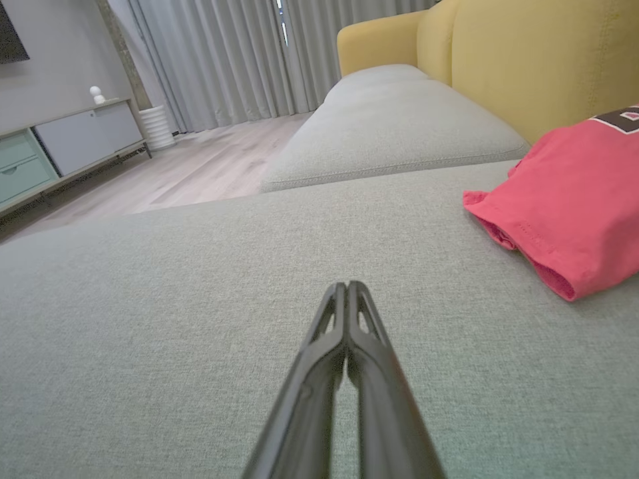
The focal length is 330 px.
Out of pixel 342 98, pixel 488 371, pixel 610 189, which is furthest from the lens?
pixel 342 98

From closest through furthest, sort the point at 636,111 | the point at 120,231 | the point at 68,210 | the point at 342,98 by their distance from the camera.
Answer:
the point at 636,111
the point at 120,231
the point at 342,98
the point at 68,210

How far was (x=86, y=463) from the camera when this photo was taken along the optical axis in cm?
17.3

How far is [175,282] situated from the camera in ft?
0.962

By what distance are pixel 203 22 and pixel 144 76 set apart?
2.557 ft

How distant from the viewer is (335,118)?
3.017 ft

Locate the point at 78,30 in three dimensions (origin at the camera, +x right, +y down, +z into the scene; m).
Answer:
(-1.936, -1.676, 2.808)

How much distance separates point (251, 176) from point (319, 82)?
2.043m

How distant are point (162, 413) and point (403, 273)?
0.178 m

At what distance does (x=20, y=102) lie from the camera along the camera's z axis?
7.510 ft

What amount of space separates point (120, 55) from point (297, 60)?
5.157 ft

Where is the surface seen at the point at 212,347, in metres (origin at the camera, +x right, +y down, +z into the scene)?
(-0.071, 0.072, 0.218)

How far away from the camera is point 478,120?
68.8cm

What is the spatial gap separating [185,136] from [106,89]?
2.611ft

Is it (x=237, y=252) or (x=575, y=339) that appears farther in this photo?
(x=237, y=252)

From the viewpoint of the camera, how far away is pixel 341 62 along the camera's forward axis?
2642 millimetres

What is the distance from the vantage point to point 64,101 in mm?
2621

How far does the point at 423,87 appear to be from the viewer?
1.151m

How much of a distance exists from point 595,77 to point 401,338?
1.801 feet

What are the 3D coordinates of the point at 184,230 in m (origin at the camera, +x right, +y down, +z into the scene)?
(-0.155, -0.010, 0.391)

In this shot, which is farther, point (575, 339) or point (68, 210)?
point (68, 210)

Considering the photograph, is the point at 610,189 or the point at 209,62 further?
the point at 209,62

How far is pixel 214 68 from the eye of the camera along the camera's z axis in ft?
11.755
